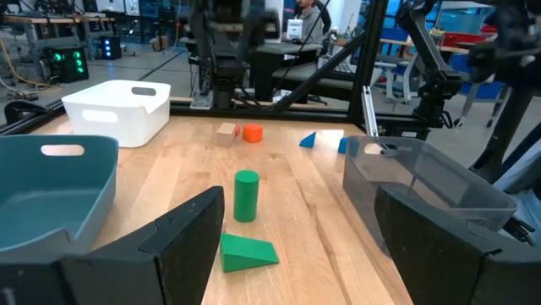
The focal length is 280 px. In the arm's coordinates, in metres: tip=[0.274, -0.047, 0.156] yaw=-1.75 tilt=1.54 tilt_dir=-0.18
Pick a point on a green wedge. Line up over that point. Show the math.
Green wedge: at (248, 249)
Spot straight below the gripper: below the image
Offset right in the image ≈ -0.024 m
Offset up in the image ≈ 0.133 m
Image right, in the arm's axes = (cos(yaw), sin(yaw)) = (cos(-1.75), sin(-1.75)) = (-0.178, -0.984)
Image up, in the arm's axes = (-sin(yaw), cos(yaw)) = (0.984, -0.178)
Move = offset right × image right + offset up × image up = -0.024 × (-0.178, -0.984) + 0.133 × (0.984, -0.178) = (0.135, 0.000) m
New position = tip + move = (0.274, -0.047) + (0.135, 0.000) = (0.409, -0.047) m
Distance to move = √(0.135² + 0.000²) = 0.135 m
Lined up already (within 0.02 m)? 0.135 ≥ 0.02, so no
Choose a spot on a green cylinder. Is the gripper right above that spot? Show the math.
Green cylinder: at (246, 195)
Spot straight below the gripper: below the image
Offset right in the image ≈ -0.033 m
Offset up in the image ≈ 0.191 m
Image right, in the arm's axes = (cos(yaw), sin(yaw)) = (cos(-1.75), sin(-1.75)) = (-0.178, -0.984)
Image up, in the arm's axes = (-sin(yaw), cos(yaw)) = (0.984, -0.178)
Move = offset right × image right + offset up × image up = -0.033 × (-0.178, -0.984) + 0.191 × (0.984, -0.178) = (0.194, -0.002) m
New position = tip + move = (0.274, -0.047) + (0.194, -0.002) = (0.468, -0.049) m
Distance to move = √(0.194² + (-0.002)²) = 0.194 m
Lined up (within 0.02 m)? 0.194 ≥ 0.02, so no
